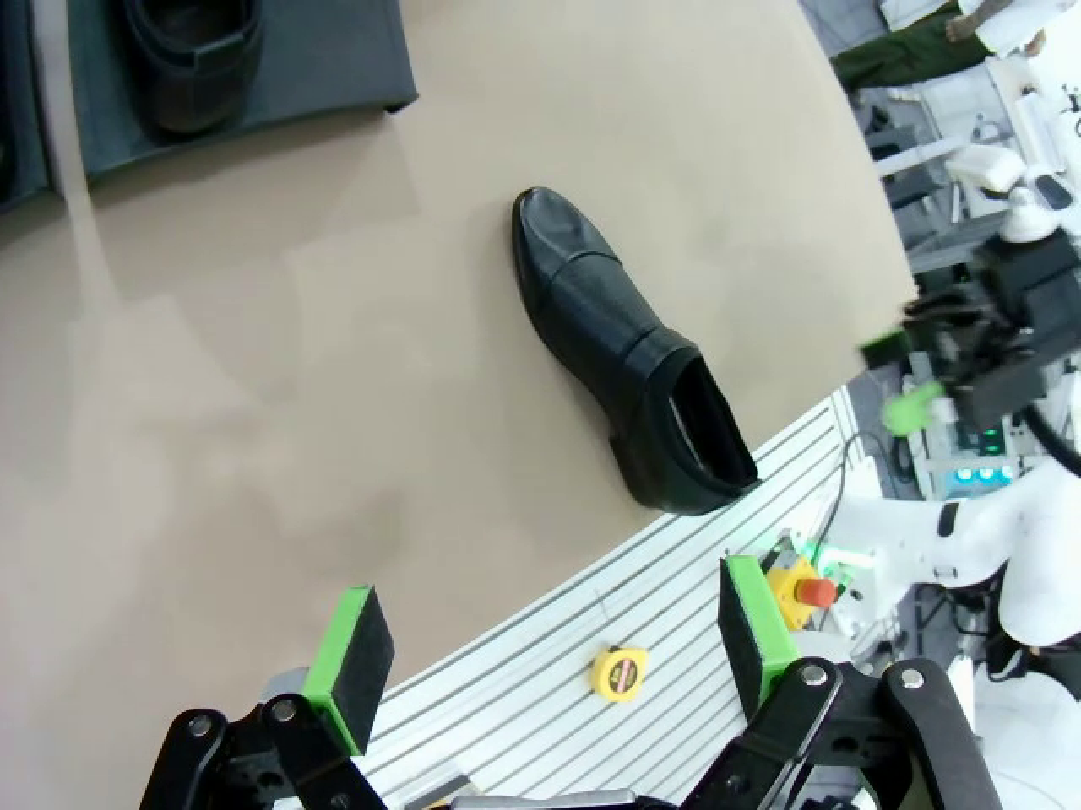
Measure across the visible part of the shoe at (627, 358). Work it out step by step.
Actual size ≈ 26.9 cm
Edge pixels: (529, 189), (715, 508)
Size in pixels = √((715 − 529)² + (508 − 189)²) = 369 px
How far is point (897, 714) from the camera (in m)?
0.077
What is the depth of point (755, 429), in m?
0.570
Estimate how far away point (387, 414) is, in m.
0.396
